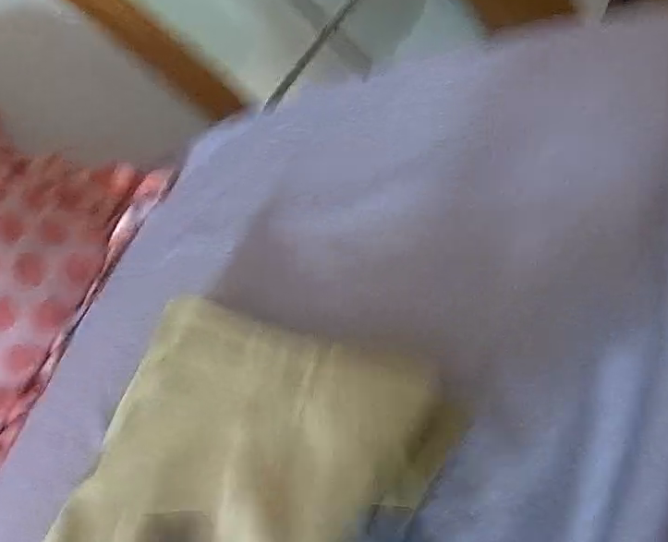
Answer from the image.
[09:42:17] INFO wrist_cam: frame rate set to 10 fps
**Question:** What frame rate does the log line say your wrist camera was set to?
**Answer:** 10 fps

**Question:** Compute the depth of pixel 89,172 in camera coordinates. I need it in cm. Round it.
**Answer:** 55 cm

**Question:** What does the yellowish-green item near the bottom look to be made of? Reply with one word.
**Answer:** Fabric

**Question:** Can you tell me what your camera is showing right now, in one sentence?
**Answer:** I see a blurry, tilted view of a yellowish-green piece of cloth lying on a wide lavender-grey fabric surface, with a pink and red dotted fabric item at the left.

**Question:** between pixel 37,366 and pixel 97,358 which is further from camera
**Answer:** pixel 37,366

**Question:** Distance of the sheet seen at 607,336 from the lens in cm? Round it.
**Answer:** 14 cm

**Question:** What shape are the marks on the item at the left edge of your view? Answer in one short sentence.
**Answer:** They are round dots.

